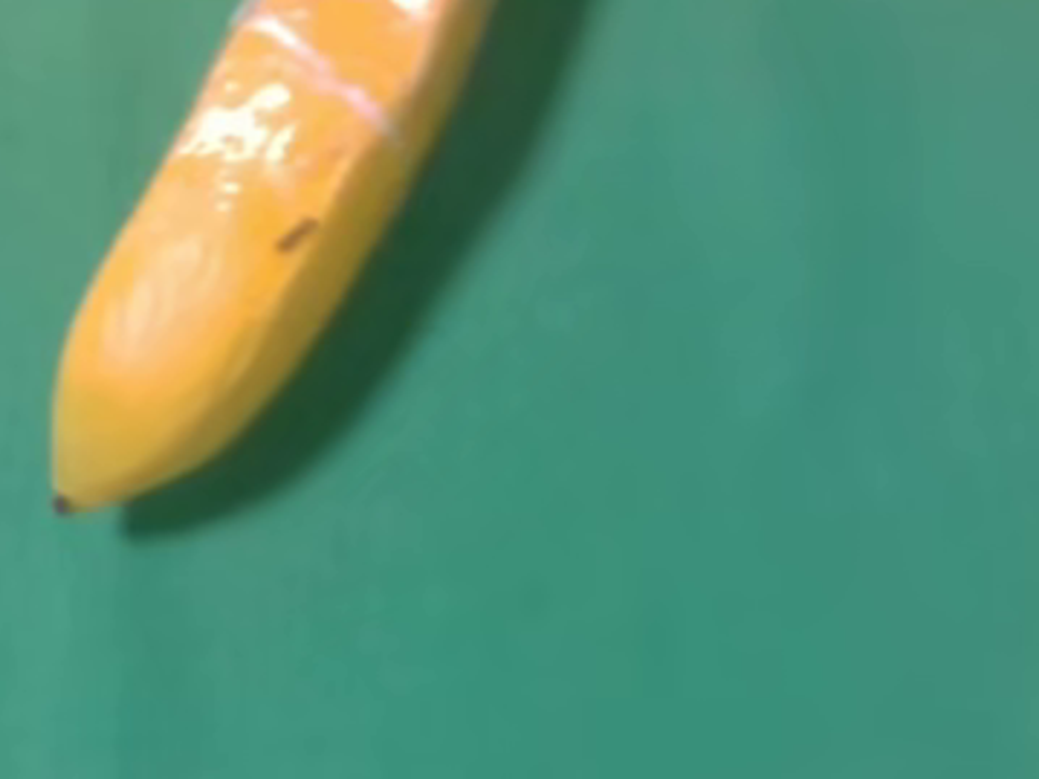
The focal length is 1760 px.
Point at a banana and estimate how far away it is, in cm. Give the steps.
Pixel: (325, 102)
Endpoints: (161, 169), (354, 274)
Size in the image = √((354 − 161)² + (274 − 169)²) = 220 px
Real size ≈ 3.6 cm
Distance from the camera = focal length × real size ÷ size in the image = 1760 × 3.6 ÷ 220 = 28.8 cm
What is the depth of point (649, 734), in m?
0.312
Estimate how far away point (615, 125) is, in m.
0.315
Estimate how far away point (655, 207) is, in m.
0.314
